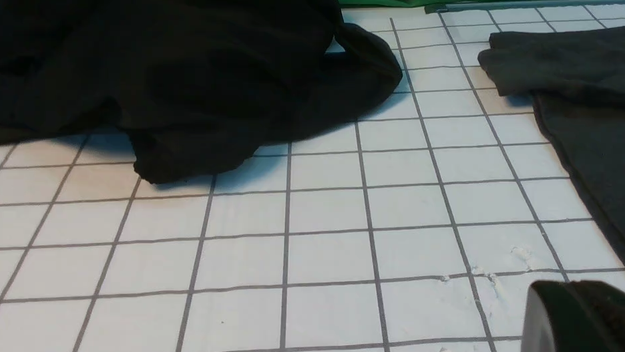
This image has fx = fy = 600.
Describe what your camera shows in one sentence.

Dark, crumpled fabric lies at the upper left and another dark piece at the right on a white surface with a grid of dark lines, with a strip of green along the top edge and part of a dark gripper at the lower right.

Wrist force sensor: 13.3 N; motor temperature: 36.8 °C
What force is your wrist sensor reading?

My wrist force sensor reads 13.3 N.

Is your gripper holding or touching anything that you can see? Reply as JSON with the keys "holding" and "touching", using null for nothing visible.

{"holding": null, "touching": null}

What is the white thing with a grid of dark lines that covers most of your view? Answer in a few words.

A checked tablecloth or similar surface covering

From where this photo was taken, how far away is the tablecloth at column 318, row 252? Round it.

Approx. 33 centimeters.

